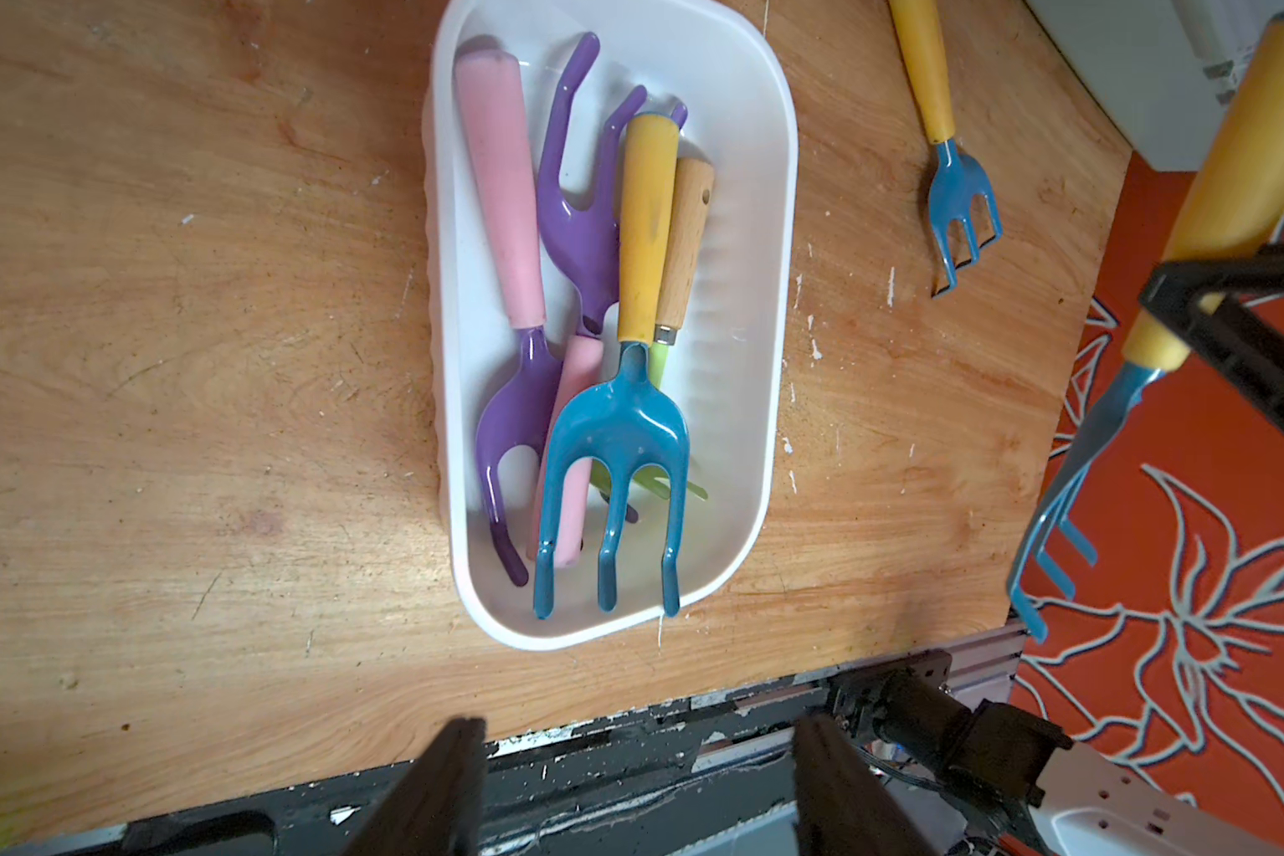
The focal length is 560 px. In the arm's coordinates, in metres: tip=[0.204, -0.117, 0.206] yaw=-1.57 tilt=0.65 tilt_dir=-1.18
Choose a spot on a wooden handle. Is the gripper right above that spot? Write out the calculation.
Wooden handle: at (692, 177)
Where the gripper would land: (383, 460)
Offset right in the picture ≈ 0.148 m
Offset up in the picture ≈ 0.117 m
Picture right, in the arm's axes = (cos(yaw), sin(yaw)) = (cos(-1.57), sin(-1.57)) = (0.001, -1.000)
Picture up, in the arm's axes = (-sin(yaw), cos(yaw)) = (1.000, 0.001)
Move = offset right × picture right + offset up × picture up = 0.148 × (0.001, -1.000) + 0.117 × (1.000, 0.001) = (0.117, -0.148) m
New position = tip + move = (0.204, -0.117) + (0.117, -0.148) = (0.321, -0.265) m
Length of the move = √(0.117² + (-0.148)²) = 0.189 m
Lined up (within 0.02 m)? 0.189 ≥ 0.02, so no
